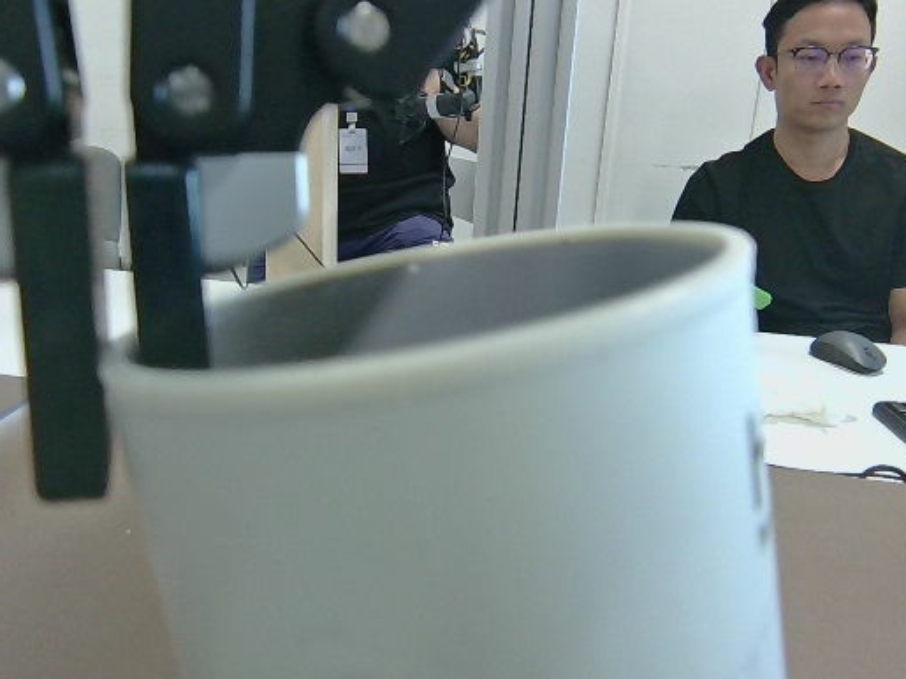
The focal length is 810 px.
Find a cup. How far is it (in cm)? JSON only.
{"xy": [453, 493], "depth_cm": 8.9}
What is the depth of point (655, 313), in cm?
9.7
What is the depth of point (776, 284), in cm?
149.2
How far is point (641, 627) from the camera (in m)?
0.098
